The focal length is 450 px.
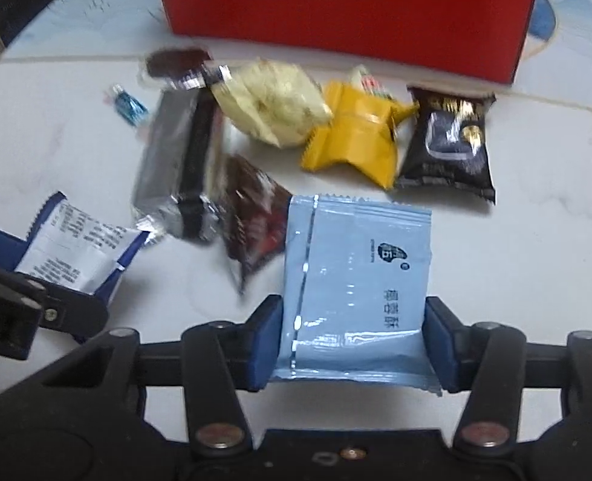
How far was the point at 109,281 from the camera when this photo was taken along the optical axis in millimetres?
197

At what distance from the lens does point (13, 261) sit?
0.675ft

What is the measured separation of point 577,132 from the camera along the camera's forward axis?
256 mm

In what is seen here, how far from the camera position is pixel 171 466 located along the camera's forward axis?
5.3 cm

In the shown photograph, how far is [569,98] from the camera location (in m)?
0.273

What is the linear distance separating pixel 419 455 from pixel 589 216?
0.233 meters

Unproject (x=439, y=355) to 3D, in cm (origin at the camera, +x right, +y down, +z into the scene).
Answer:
(3.7, 3.1, 11.3)

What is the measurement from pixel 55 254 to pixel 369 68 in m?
0.239

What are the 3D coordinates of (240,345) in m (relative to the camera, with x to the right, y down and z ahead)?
(-0.013, 0.024, 0.102)

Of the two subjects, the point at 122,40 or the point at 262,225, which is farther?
the point at 122,40

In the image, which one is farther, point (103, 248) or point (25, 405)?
point (103, 248)

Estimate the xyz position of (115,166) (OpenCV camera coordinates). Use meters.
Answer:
(-0.121, -0.046, 0.280)

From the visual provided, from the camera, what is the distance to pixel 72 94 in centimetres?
32.9

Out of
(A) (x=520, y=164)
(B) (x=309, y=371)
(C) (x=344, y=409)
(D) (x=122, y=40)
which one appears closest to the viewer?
(B) (x=309, y=371)

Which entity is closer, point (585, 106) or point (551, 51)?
point (585, 106)

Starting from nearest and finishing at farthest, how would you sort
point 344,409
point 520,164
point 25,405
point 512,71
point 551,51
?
1. point 25,405
2. point 344,409
3. point 520,164
4. point 512,71
5. point 551,51

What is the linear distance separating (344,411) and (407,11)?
0.791 ft

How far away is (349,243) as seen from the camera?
6.20 inches

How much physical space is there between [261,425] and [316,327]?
0.269ft

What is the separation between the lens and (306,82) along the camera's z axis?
226mm

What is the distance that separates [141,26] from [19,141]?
155 millimetres

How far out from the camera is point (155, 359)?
0.301ft

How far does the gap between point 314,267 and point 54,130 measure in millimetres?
269
